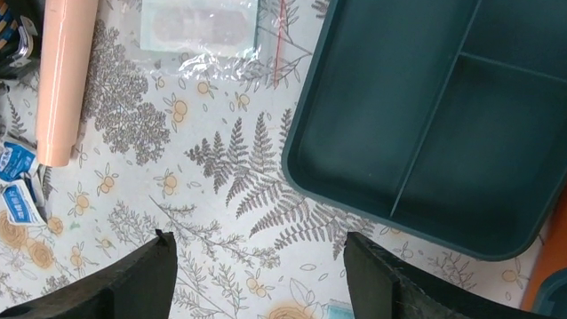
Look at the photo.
From the camera's view, is my hand to the right of the pink roll?
1. No
2. Yes
2
In the image, does the gripper appear to the left of the tray at pixel [451, 107]?
1. Yes
2. No
1
Hey, if I nudge the gripper 8.6 inches forward, are the fingertips going to end up short of the tray at pixel [451, 107]?
1. No
2. Yes
1
